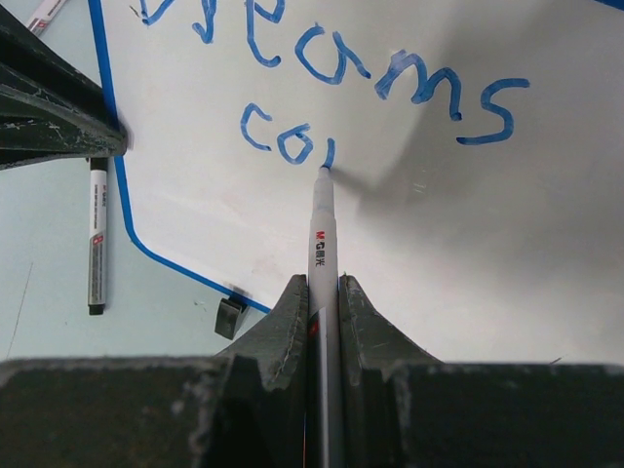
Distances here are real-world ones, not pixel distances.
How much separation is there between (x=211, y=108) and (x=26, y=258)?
213mm

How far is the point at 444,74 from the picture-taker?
138mm

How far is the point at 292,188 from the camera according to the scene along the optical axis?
19.6cm

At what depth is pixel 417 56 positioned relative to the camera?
138 millimetres

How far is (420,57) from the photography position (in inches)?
5.41

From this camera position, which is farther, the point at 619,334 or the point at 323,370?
the point at 619,334

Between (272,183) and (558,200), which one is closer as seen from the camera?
(558,200)

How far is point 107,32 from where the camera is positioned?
0.592 ft

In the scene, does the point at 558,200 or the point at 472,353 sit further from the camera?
the point at 472,353

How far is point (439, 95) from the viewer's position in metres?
0.143

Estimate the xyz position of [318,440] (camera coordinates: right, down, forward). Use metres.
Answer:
(0.001, 0.044, 0.088)

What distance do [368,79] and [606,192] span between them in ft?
0.302

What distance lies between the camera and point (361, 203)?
18.5 centimetres

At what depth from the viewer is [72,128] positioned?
19.6 centimetres

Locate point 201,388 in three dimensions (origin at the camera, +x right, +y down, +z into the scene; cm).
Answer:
(-0.9, 1.2, 3.4)

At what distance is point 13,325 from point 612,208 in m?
0.362

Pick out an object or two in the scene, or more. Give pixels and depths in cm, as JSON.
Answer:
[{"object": "writing", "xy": [340, 68], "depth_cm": 15.1}]

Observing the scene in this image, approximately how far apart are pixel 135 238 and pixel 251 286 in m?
0.083
